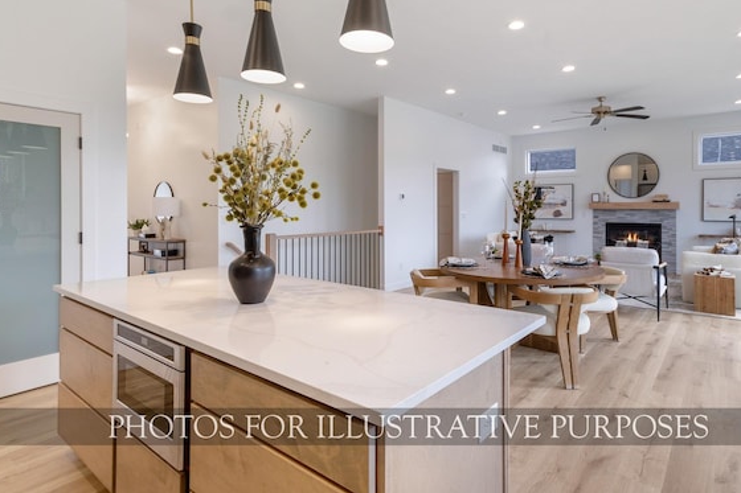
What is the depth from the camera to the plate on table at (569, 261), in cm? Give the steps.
Edges: (552, 261), (590, 261)
True size across the view: about 36.9 cm
Size in the image = 590 - 552 = 38 px
Focal length: about 420 px
Depth = focal length * true size / size in the image = 420 * 36.9 / 38 = 407.8 cm
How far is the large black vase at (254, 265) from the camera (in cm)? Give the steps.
Edges: (261, 229), (238, 300)
True size across the view: about 30.7 cm
Size in the image = sqrt((261 - 238)^2 + (300 - 229)^2) = 75 px
Depth = focal length * true size / size in the image = 420 * 30.7 / 75 = 171.9 cm
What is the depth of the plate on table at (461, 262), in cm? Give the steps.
Edges: (439, 262), (477, 263)
True size across the view: about 34.8 cm
Size in the image = sqrt((477 - 439)^2 + (263 - 262)^2) = 38 px
Depth = focal length * true size / size in the image = 420 * 34.8 / 38 = 384.6 cm
